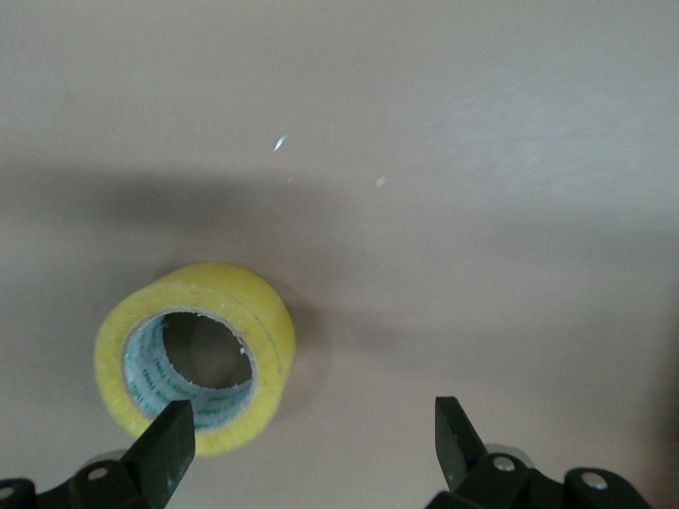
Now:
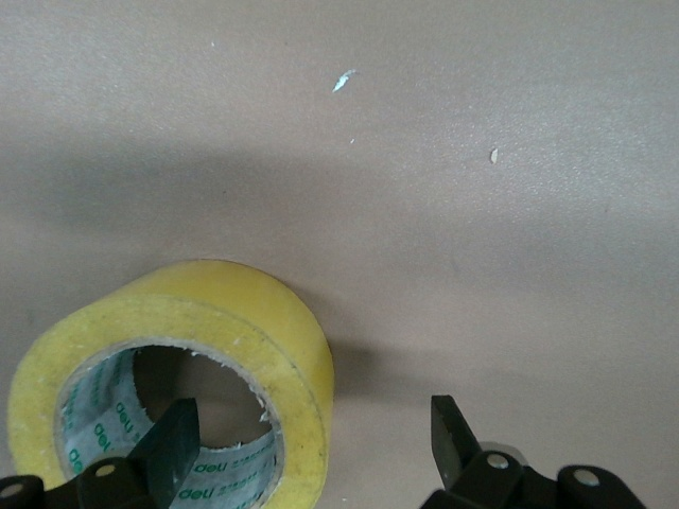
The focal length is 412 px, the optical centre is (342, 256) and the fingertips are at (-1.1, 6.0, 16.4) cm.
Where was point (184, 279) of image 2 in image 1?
[190, 272]
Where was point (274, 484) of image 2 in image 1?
[253, 393]
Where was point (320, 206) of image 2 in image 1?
[275, 221]
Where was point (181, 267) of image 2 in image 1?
[190, 266]
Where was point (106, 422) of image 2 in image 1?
[149, 369]
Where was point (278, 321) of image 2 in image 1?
[248, 294]
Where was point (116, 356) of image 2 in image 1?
[154, 321]
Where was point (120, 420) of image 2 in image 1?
[157, 370]
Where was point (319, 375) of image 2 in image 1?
[275, 325]
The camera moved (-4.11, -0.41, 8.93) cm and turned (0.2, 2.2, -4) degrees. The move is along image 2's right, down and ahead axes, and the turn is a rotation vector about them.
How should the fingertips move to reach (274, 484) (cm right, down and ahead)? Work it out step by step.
In image 1: (253, 393)
Lens distortion: small
Corrected for the turn = (253, 393) rotated by (-0.2, -2.2, 4) degrees = (227, 389)
Shift in y = 389 - 484 = -95 px
Pixels from centre = 389 - 256 = 133 px
Depth = (focal length * move down - pixels from centre * move ahead) / shift = (412 * (-0.41) - 133 * 8.93) / (-95) = (-168.92 - 1187.69) / (-95) = -1356.61 / (-95) = 14.3 cm
Right of the camera = (x - centre x) * depth / focal length = (274 - 342) * 14.3 / 412 = -2.4 cm
Down from the camera = (y - centre y) * depth / focal length = (484 - 256) * 14.3 / 412 = 7.9 cm
Offset = (right, down, depth) - fingertips = (-2.4, 7.9, 14.3) - (-1.1, 6.0, 16.4) = (-1.3, 1.9, -2.1) cm
Between the fingers? maybe
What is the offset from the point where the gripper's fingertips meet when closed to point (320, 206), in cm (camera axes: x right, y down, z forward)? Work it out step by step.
In image 1: (275, 221)
Lens distortion: small
Corrected for the turn = (275, 221) rotated by (-0.2, -2.2, 4) degrees = (261, 217)
Shift in x = 261 - 320 = -59 px
Pixels from centre = 261 - 342 = -81 px
Depth = (focal length * move right - pixels from centre * move ahead) / shift = (412 * (-4.11) - (-81) * 8.93) / (-59) = (-1693.32 - (-723.33)) / (-59) = -969.99 / (-59) = 16.4 cm
Right of the camera = (x - centre x) * depth / focal length = (320 - 342) * 16.4 / 412 = -0.9 cm
Down from the camera = (y - centre y) * depth / focal length = (206 - 256) * 16.4 / 412 = -2.0 cm
Offset = (right, down, depth) - fingertips = (-0.9, -2.0, 16.4) - (-1.1, 6.0, 16.4) = (0.2, -8.0, 0.0) cm
Between the fingers? no
